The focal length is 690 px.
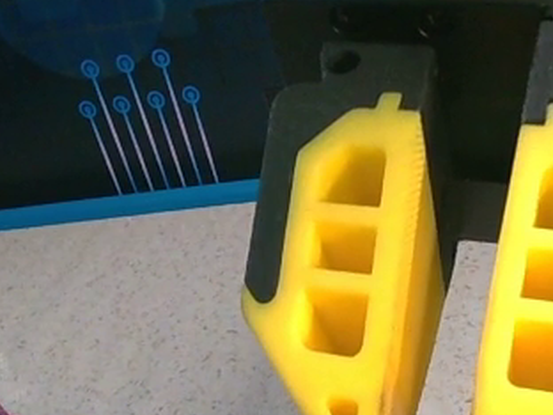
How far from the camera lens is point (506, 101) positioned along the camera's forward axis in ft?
0.420

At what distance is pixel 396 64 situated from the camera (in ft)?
0.389

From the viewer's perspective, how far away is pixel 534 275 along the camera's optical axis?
10.0 centimetres

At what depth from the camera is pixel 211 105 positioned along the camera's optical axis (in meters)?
0.719

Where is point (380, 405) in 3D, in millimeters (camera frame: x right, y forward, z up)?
(15, 99, -29)

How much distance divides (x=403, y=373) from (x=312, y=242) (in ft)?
0.083

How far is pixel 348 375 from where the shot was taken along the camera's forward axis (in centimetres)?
10.2

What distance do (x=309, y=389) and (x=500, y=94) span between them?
6.5 centimetres

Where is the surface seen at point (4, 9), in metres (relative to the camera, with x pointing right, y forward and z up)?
(-0.251, 0.715, 0.182)

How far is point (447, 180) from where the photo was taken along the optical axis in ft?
0.444

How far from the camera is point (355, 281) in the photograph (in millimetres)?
106

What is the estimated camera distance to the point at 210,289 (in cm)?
55.9

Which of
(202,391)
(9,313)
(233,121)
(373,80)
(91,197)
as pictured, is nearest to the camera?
(373,80)

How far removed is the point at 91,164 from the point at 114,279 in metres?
0.209

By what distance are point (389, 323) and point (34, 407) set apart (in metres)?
0.433

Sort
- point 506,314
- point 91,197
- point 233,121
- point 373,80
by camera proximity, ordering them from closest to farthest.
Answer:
point 506,314, point 373,80, point 233,121, point 91,197

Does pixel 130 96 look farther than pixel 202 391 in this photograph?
Yes

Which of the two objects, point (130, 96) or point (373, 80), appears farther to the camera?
point (130, 96)

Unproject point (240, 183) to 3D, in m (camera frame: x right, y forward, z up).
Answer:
(-0.036, 0.748, 0.024)

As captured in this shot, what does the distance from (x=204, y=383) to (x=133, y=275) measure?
0.177m

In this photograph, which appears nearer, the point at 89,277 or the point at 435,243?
the point at 435,243

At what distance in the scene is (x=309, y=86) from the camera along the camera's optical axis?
0.121 metres
